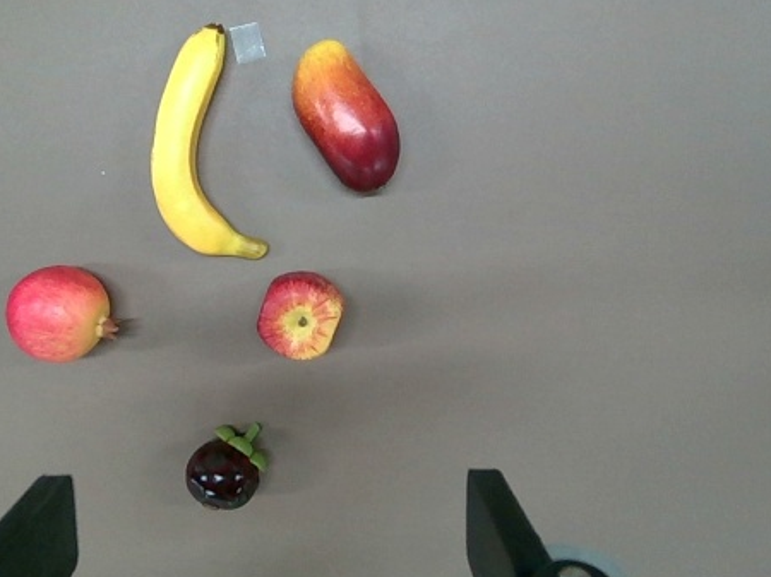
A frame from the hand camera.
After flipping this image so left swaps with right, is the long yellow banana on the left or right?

Right

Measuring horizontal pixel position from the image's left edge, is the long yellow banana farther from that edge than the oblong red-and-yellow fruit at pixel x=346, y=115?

No

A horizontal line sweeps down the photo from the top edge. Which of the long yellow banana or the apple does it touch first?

The long yellow banana

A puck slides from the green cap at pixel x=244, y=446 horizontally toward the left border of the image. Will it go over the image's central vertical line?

No

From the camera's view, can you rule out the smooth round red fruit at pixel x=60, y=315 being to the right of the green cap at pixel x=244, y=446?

Yes

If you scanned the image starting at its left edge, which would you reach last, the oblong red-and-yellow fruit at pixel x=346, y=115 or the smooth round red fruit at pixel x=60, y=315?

The oblong red-and-yellow fruit

